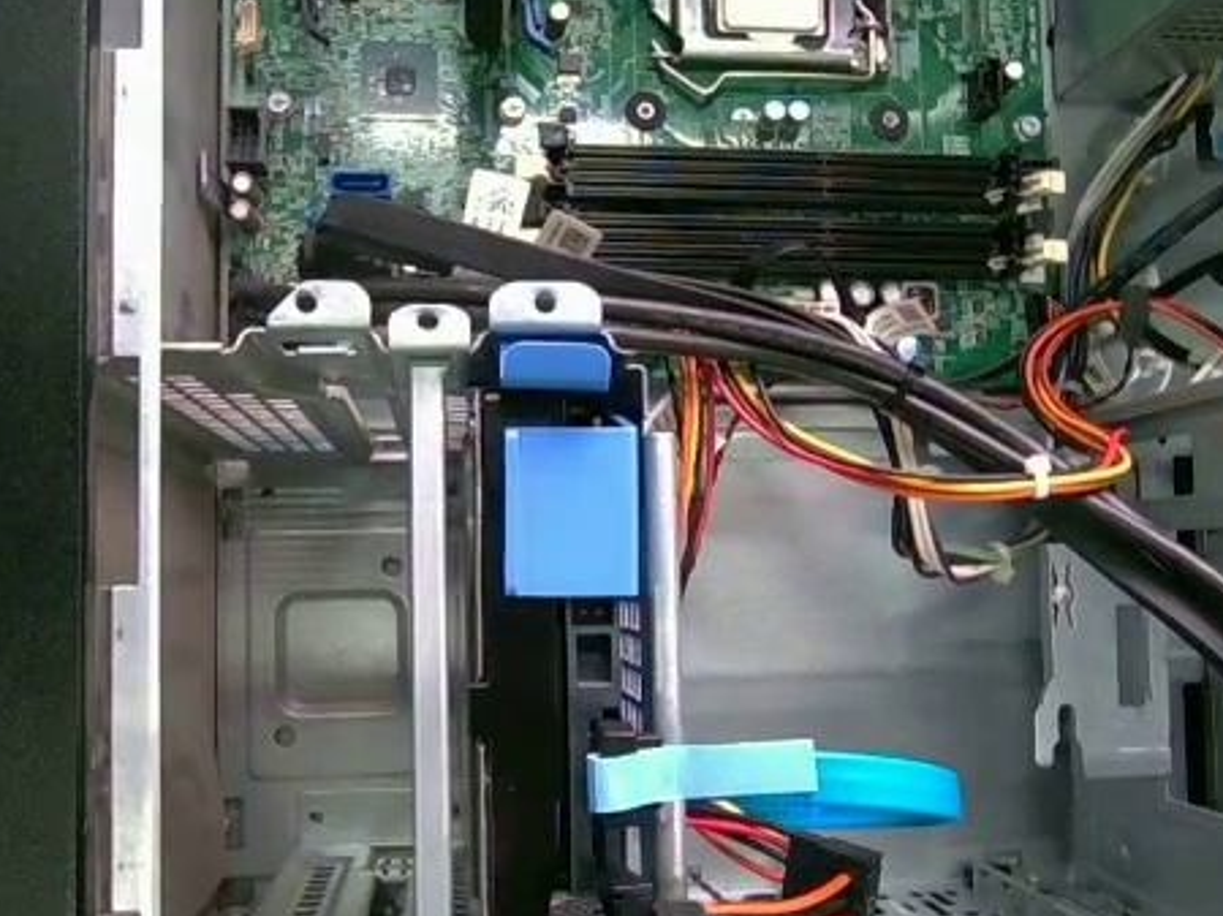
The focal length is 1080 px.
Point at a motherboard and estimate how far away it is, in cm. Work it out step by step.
Position in the image: (756, 66)
Endpoints: (226, 118), (1044, 118)
Size in the image = 1044 - 226 = 818 px
Real size ≈ 24.5 cm
Depth = focal length · real size / size in the image = 1080 · 24.5 / 818 = 32.3 cm
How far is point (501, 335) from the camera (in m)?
0.168
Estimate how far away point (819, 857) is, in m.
0.182
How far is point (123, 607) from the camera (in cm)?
14.9
